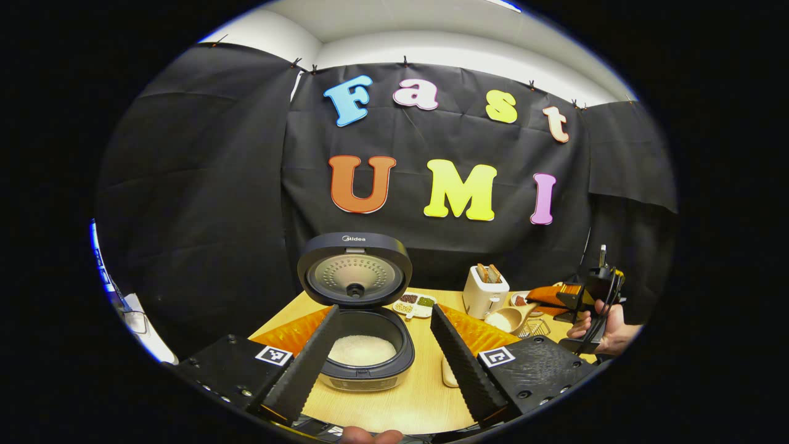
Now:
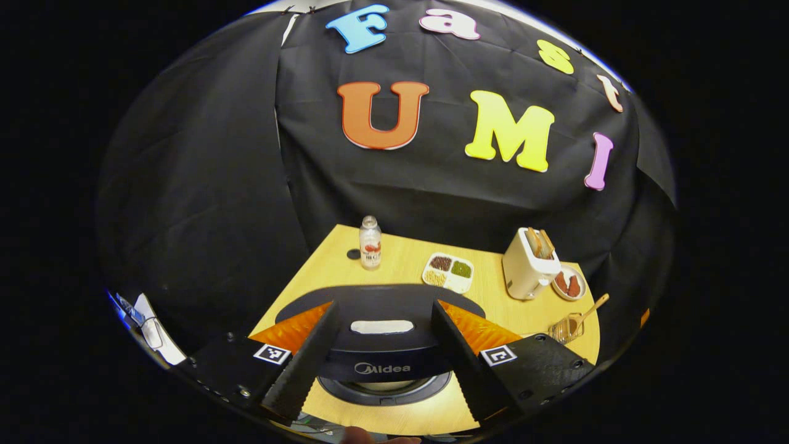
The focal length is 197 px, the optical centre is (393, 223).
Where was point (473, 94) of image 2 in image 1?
[429, 163]
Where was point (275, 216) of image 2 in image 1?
[270, 261]
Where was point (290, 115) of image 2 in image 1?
[291, 178]
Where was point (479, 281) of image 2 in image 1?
hidden
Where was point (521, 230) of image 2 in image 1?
[473, 268]
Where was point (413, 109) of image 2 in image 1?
[384, 180]
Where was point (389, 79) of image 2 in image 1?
[367, 153]
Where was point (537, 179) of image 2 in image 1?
[486, 226]
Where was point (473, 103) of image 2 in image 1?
[429, 171]
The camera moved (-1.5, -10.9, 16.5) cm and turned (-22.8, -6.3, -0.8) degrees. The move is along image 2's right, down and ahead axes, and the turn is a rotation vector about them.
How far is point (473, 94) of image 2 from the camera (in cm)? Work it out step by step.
Same point in image 1: (429, 163)
Lens distortion: too large to triangulate
Depth by eye ~ 48.2 cm
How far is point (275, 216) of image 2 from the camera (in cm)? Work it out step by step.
Same point in image 1: (270, 261)
Lens distortion: too large to triangulate
Depth by eye ~ 71.6 cm
